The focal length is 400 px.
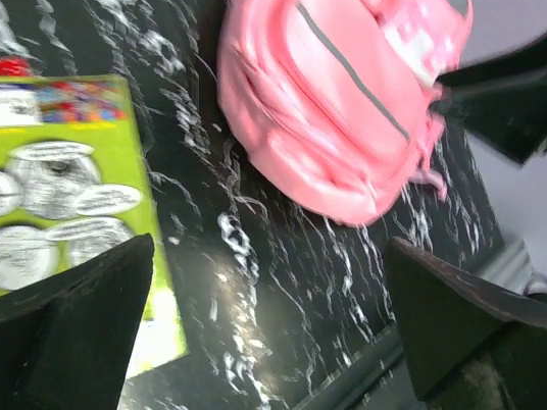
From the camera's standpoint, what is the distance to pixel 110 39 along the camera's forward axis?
351 mm

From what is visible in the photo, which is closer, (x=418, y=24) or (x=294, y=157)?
(x=294, y=157)

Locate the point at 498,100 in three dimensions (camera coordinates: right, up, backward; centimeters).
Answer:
(16.2, 7.5, -28.2)

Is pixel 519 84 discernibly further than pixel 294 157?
No

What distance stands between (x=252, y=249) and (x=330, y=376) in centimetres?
16.2

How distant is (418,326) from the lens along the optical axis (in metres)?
0.116

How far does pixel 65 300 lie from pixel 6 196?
17.7 centimetres

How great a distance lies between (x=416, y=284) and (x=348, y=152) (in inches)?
12.26

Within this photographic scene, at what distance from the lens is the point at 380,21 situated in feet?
1.571

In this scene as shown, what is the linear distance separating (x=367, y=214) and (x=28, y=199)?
333 millimetres

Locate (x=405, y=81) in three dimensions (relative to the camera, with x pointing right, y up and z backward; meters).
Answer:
(0.167, 0.157, -0.497)

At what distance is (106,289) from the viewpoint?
0.108 meters

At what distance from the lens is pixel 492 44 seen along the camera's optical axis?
0.732 metres

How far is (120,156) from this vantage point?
26.9cm

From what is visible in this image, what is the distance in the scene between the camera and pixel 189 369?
33.3cm

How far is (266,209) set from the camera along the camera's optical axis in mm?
419

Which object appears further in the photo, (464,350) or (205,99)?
(205,99)

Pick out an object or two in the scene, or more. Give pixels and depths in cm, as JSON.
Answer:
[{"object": "green-covered book", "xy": [36, 189], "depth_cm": 23.5}]
